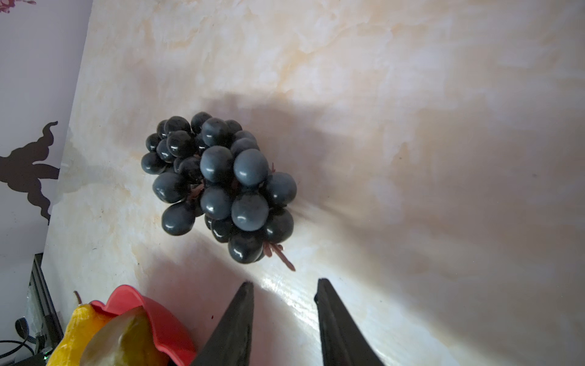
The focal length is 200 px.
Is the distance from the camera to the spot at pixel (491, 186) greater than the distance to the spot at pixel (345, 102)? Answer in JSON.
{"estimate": false}
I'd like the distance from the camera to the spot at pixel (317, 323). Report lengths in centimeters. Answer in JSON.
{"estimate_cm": 13.1}
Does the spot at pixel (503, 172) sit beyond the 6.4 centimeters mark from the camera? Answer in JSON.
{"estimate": true}
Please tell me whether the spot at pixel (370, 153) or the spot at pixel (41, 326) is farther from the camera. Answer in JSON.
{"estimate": "spot at pixel (41, 326)"}
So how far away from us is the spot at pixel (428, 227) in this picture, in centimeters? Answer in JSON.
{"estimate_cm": 10.5}
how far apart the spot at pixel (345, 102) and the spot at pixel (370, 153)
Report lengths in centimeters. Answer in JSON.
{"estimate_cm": 3.6}
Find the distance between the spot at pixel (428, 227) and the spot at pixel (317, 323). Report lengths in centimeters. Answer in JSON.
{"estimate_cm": 8.6}
